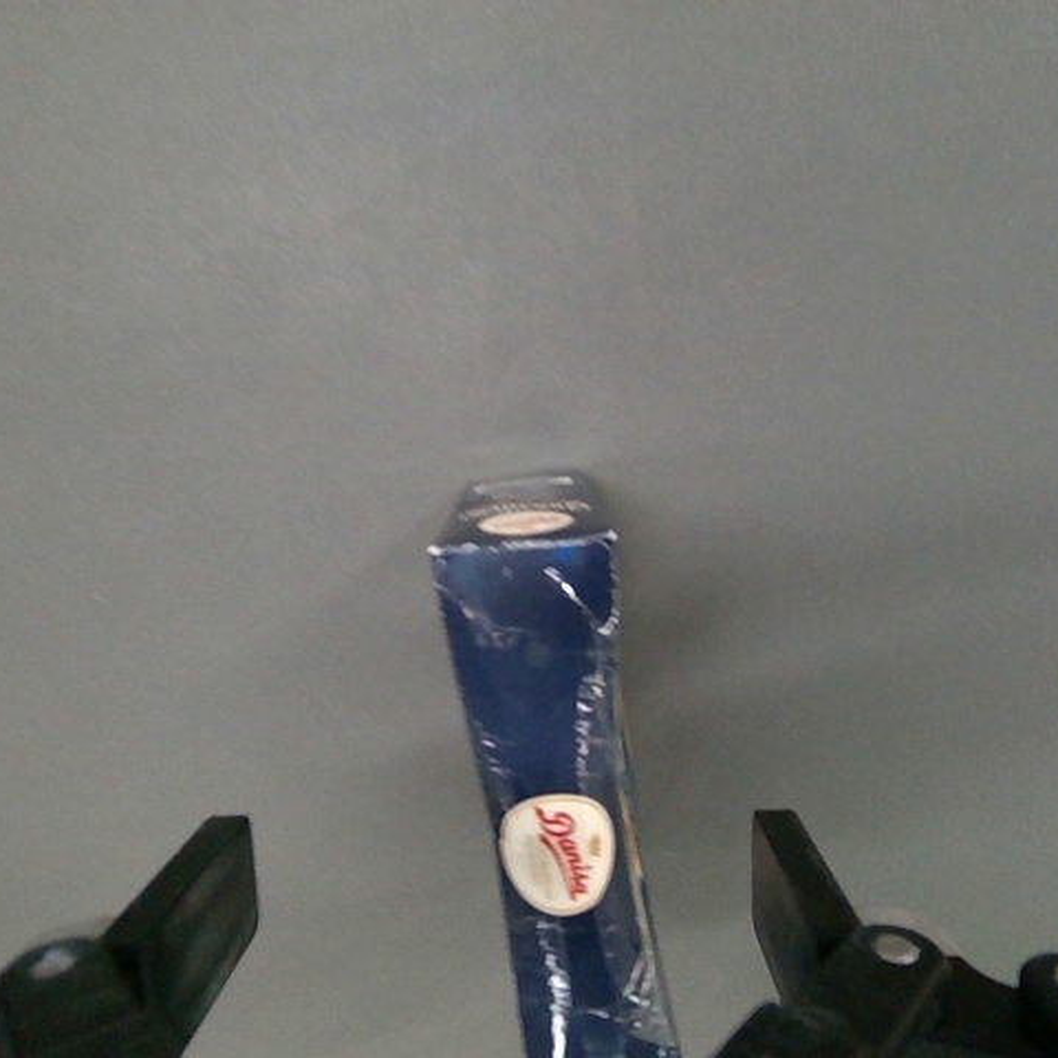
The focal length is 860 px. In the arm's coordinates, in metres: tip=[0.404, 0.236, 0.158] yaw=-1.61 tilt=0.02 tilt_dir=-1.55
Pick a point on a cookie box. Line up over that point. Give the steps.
Cookie box: at (549, 814)
Going straight down, the gripper lands at: (502, 750)
Gap right in the image ~ 0.011 m
Gap up in the image ~ -0.016 m
Image right, in the arm's axes = (cos(yaw), sin(yaw)) = (cos(-1.61), sin(-1.61)) = (-0.039, -0.999)
Image up, in the arm's axes = (-sin(yaw), cos(yaw)) = (0.999, -0.039)
Move = gap right * image right + gap up * image up = 0.011 * (-0.039, -0.999) + (-0.016) * (0.999, -0.039) = (-0.016, -0.010) m
New position = tip + move = (0.404, 0.236) + (-0.016, -0.010) = (0.388, 0.226) m
Length of the move = sqrt((-0.016)**2 + (-0.010)**2) = 0.019 m
Lined up already (within 0.02 m)? 0.019 < 0.02, so yes
